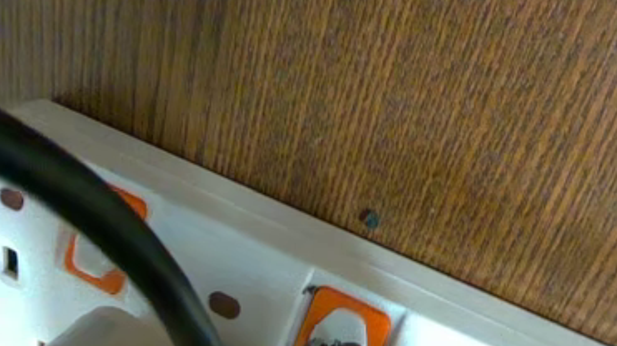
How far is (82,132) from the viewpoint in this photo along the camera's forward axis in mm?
129

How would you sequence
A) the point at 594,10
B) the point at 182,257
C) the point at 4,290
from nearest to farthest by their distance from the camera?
the point at 594,10, the point at 182,257, the point at 4,290

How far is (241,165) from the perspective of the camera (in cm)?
12.6

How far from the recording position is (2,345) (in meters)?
0.141

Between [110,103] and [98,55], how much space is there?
0.46 inches

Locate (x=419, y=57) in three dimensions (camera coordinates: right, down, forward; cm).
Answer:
(2.1, -2.2, 10.2)

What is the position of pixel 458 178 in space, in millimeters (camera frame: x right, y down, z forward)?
(30, 1, 107)

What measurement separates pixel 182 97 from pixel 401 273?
0.209ft

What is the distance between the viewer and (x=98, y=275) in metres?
0.117

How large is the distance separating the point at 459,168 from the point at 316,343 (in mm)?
43

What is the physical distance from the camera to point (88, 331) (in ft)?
0.315

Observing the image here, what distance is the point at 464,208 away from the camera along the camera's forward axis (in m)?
0.108

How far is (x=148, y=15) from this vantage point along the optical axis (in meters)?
0.123

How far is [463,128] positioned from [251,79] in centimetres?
4.6

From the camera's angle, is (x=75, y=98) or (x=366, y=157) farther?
(x=75, y=98)

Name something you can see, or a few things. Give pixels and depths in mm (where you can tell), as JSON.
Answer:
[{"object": "orange switch", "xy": [358, 321], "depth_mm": 101}, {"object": "black cable", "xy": [59, 188]}]

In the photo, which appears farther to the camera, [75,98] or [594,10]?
[75,98]

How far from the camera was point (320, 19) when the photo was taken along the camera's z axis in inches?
4.24
